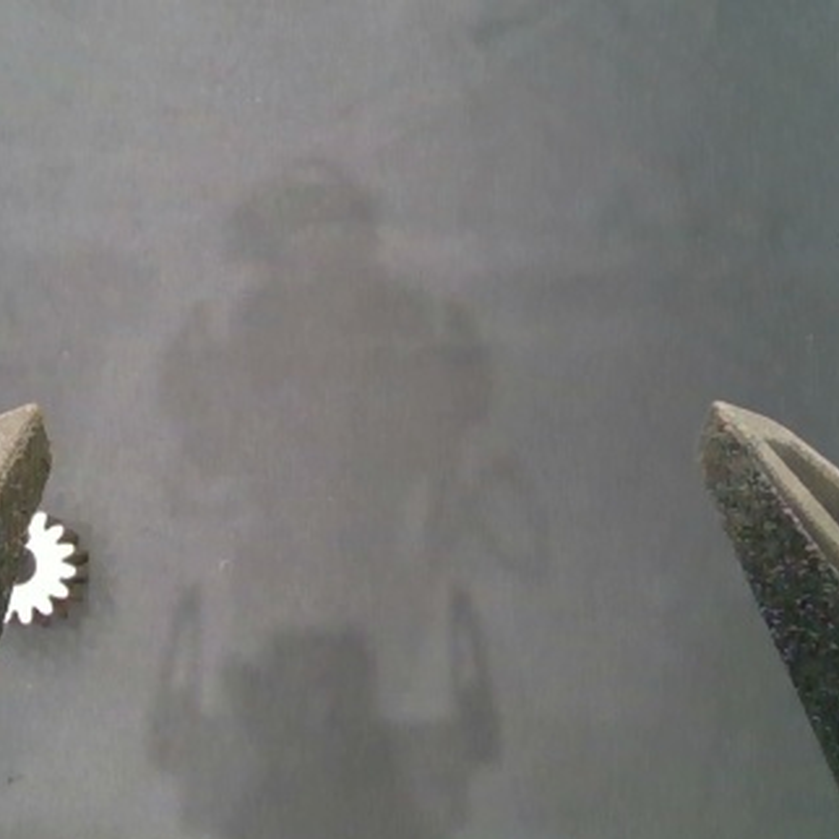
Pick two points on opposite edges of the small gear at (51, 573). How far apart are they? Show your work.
Real size: about 3.7 cm
Edges: (38, 623), (64, 525)
Apparent size = sqrt((64 - 38)^2 + (623 - 525)^2) = 101 px
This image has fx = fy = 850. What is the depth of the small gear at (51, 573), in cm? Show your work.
Depth = focal length * real size / apparent size = 850 * 3.7 / 101 = 31.1 cm
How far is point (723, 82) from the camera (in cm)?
37.8
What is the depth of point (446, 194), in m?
0.36
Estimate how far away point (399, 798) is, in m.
0.32
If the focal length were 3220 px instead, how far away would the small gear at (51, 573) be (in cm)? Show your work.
Depth = focal length * real size / apparent size = 3220 * 3.7 / 101 = 118.0 cm
